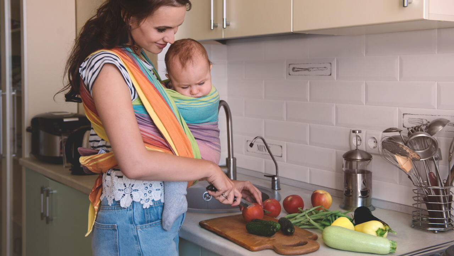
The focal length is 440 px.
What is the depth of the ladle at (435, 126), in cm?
134.1
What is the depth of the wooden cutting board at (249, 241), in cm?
122.4
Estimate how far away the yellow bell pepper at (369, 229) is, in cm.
122.9
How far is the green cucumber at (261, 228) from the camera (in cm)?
124.3
